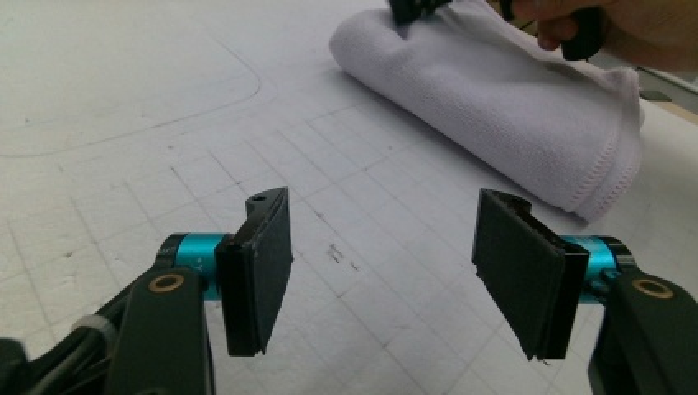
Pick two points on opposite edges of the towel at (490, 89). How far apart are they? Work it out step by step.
Actual size ≈ 18.9 cm
Opposite edges: (345, 22), (639, 159)
Size in the image = sqrt((639 - 345)^2 + (159 - 22)^2) = 324 px
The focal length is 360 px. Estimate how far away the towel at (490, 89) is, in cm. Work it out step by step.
Distance from the camera = focal length * actual size / size in the image = 360 * 18.9 / 324 = 21.0 cm
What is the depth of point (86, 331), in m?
0.060
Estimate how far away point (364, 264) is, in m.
0.148
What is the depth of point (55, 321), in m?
0.110
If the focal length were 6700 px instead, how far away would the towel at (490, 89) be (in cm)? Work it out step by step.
Distance from the camera = focal length * actual size / size in the image = 6700 * 18.9 / 324 = 390.8 cm
